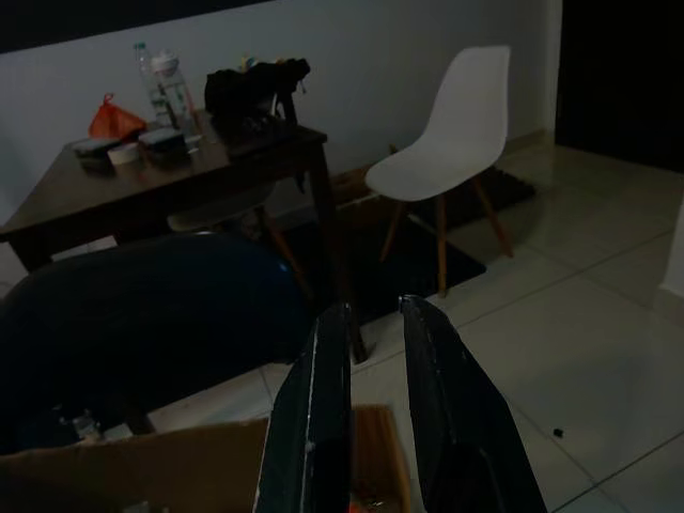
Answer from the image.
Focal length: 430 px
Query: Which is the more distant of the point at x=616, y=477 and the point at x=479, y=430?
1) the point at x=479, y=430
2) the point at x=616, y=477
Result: 2)
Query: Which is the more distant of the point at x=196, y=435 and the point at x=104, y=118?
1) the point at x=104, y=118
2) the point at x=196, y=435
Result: 1)
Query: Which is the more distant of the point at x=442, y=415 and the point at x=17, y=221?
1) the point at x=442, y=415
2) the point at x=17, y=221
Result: 2)
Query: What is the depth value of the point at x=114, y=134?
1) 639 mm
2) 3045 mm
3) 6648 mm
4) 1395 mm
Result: 4)
